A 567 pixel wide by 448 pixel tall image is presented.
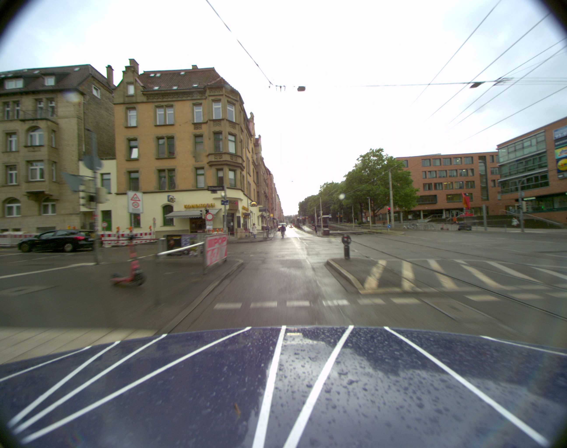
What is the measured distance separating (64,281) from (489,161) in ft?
259

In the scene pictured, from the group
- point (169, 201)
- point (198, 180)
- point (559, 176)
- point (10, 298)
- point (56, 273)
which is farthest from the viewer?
point (559, 176)

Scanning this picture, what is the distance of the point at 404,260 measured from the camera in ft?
30.2

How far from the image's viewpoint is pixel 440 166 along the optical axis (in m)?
52.9

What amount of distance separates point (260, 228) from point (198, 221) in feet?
52.2

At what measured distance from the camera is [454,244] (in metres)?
14.0

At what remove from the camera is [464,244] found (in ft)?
44.2

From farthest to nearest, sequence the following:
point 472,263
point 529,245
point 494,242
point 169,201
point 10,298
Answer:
point 169,201
point 494,242
point 529,245
point 472,263
point 10,298

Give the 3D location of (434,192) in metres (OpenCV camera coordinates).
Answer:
(39.85, -8.99, 52.75)

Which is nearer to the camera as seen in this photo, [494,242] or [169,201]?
[494,242]

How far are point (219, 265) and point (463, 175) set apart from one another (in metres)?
69.4

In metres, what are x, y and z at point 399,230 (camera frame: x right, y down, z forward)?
(20.47, 0.67, 35.41)

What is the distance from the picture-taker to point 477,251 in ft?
35.7

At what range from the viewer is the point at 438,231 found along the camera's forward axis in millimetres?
28211

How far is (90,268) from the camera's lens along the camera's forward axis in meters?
7.80

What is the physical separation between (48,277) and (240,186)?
1636 centimetres

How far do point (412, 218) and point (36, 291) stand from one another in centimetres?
6365

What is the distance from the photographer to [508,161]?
125 ft

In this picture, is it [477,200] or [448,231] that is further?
[477,200]

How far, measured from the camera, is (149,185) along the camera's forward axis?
20504mm

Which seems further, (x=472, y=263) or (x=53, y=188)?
(x=53, y=188)

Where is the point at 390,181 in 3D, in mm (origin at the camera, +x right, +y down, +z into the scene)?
(20398, -8733, 38511)

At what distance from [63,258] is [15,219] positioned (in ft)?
62.2
